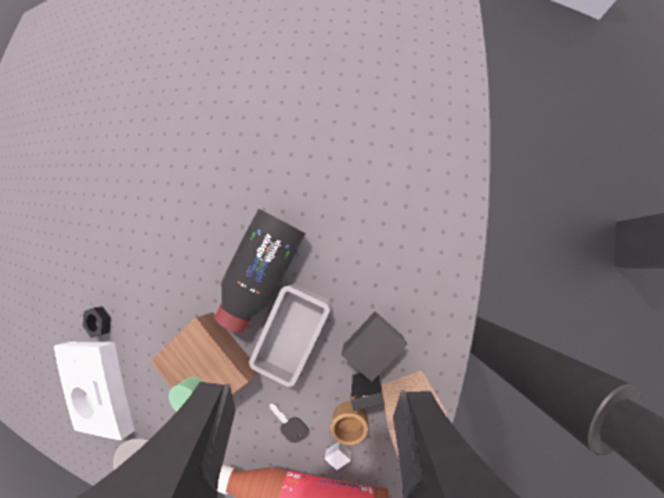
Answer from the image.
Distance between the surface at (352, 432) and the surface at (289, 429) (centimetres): 6 cm
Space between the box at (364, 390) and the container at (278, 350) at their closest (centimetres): 4 cm
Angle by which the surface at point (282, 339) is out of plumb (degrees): 90°
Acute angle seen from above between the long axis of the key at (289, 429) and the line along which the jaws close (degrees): 49°
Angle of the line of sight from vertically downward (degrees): 5°
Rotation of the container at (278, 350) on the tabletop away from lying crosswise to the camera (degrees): 66°
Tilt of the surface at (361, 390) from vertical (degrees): 1°
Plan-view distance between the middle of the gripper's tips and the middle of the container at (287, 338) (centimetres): 5 cm
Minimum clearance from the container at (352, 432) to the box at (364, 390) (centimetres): 2 cm
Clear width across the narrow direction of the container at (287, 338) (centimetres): 4 cm
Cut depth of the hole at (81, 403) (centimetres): 3 cm
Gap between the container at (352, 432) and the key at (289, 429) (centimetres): 3 cm
